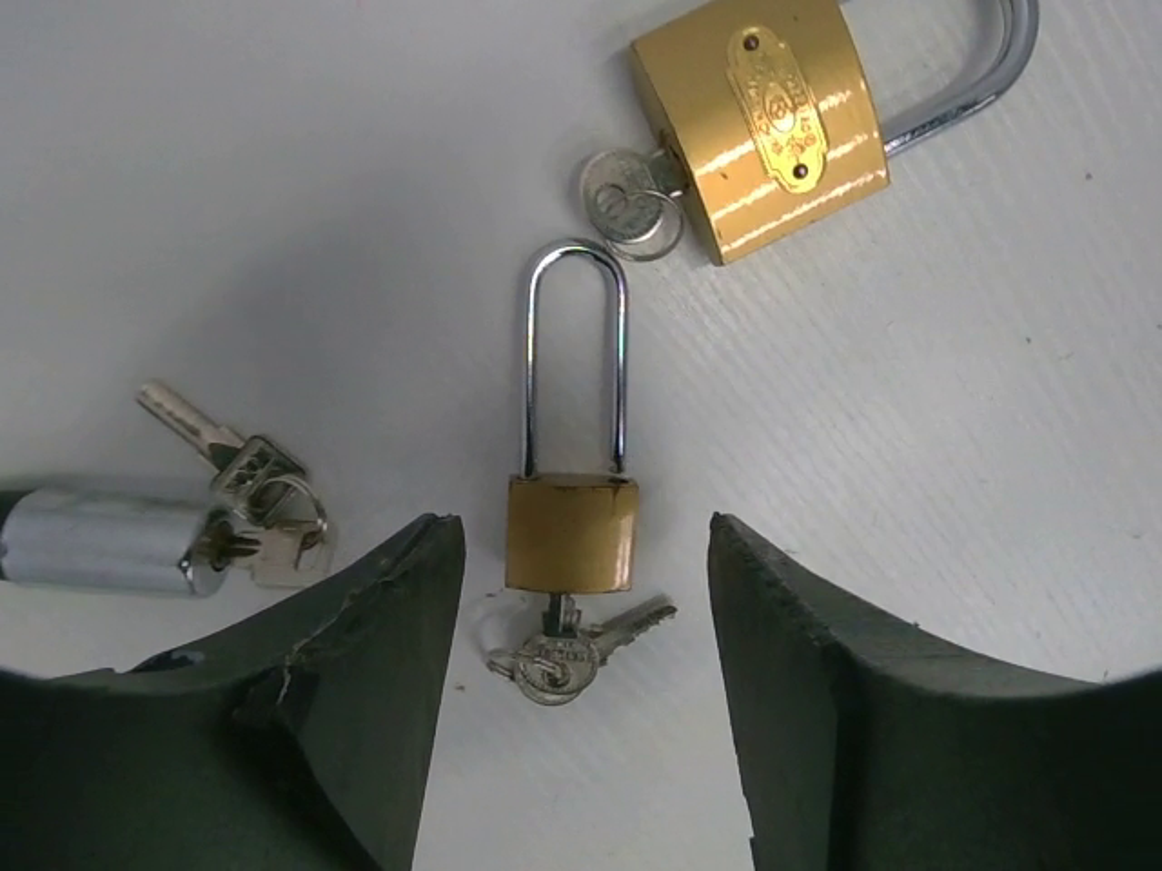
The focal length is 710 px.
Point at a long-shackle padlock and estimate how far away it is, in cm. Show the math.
Position in the image: (571, 521)
Edge pixels: (569, 594), (584, 241)
Apparent size = √((584 − 569)² + (594 − 241)²) = 353 px
True size ≈ 7.9 cm
Depth = focal length × true size ÷ apparent size = 710 × 7.9 ÷ 353 = 15.9 cm
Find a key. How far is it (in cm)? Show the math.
Position in the image: (251, 461)
Edge pixels: (141, 387), (286, 502)
Apparent size = √((286 − 141)² + (502 − 387)²) = 185 px
True size ≈ 4.1 cm
Depth = focal length × true size ÷ apparent size = 710 × 4.1 ÷ 185 = 15.7 cm
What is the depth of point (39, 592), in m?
0.170
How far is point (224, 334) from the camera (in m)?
0.158
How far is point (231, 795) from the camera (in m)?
0.059
